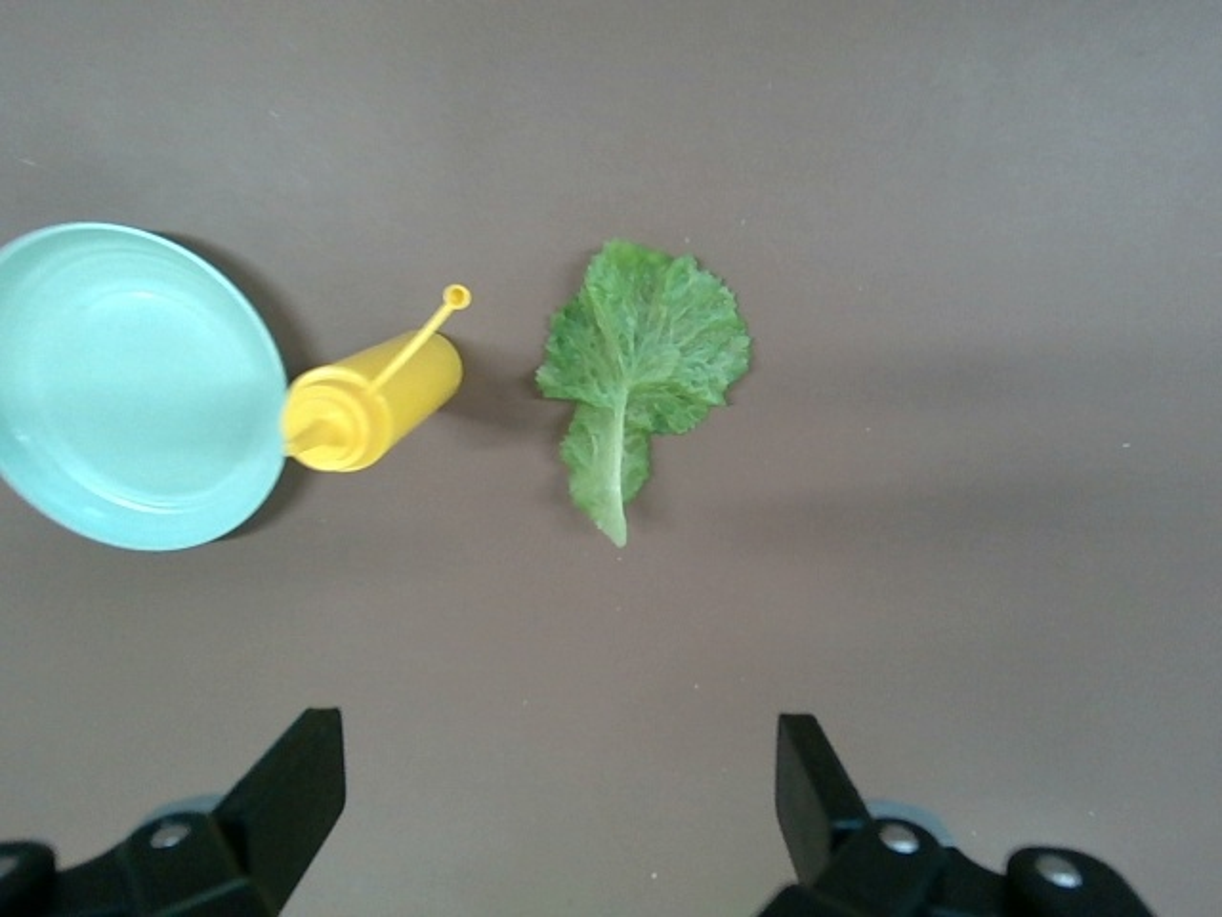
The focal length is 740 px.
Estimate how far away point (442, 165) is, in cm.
41.8
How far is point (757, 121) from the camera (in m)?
0.407
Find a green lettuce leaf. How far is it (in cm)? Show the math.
Position in the image: (652, 344)
Opposite edges: (566, 462), (701, 270)
Apparent size = √((701 − 566)² + (462 − 270)²) = 235 px
True size ≈ 13.7 cm
Depth = focal length × true size ÷ apparent size = 740 × 13.7 ÷ 235 = 43.1 cm
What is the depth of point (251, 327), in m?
0.430
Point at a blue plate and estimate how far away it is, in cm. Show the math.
Position in the image: (142, 373)
Opposite edges: (143, 232), (143, 549)
Apparent size = 549 − 232 = 317 px
True size ≈ 19.7 cm
Depth = focal length × true size ÷ apparent size = 740 × 19.7 ÷ 317 = 46.0 cm
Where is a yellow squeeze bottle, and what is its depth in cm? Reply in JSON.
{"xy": [350, 409], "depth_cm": 30.7}
